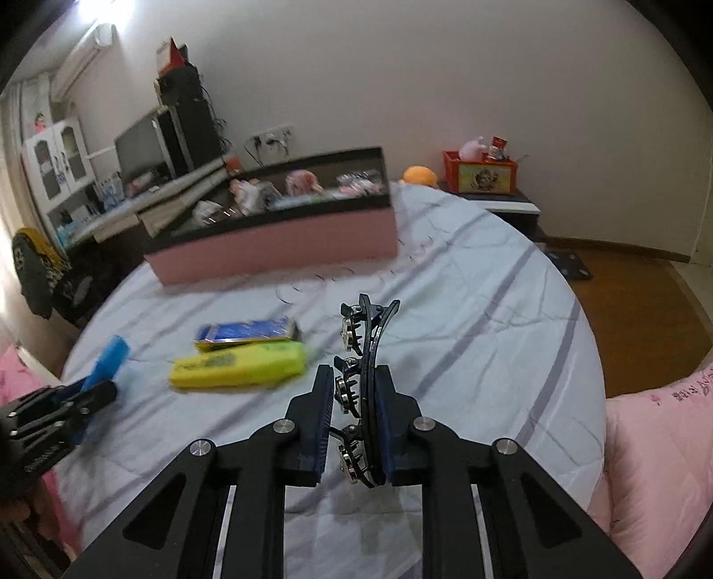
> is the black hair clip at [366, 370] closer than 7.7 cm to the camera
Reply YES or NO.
NO
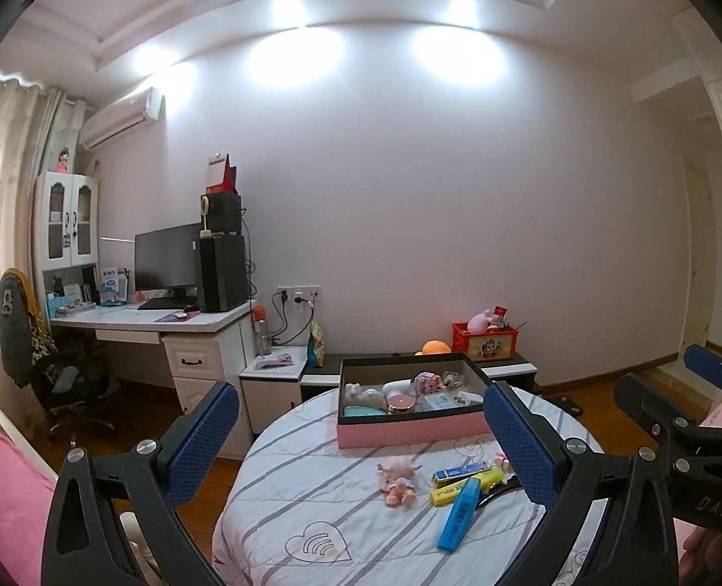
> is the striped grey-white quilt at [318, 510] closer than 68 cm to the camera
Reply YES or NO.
YES
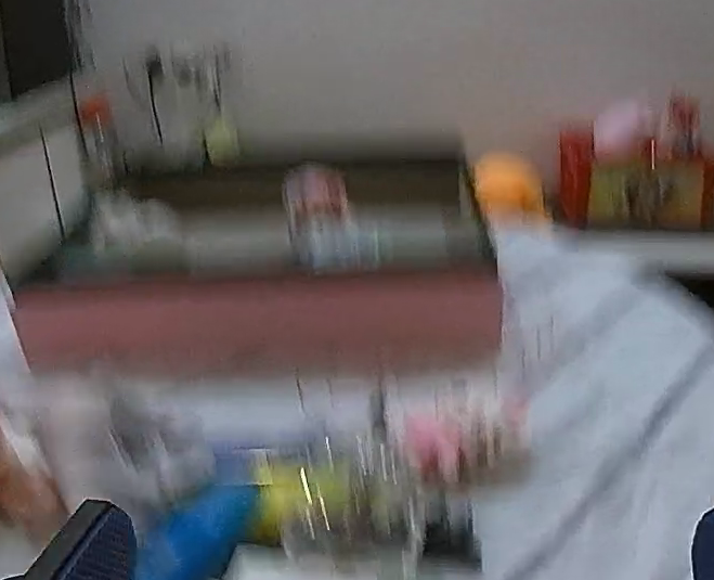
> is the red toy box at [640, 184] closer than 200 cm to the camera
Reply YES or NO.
YES
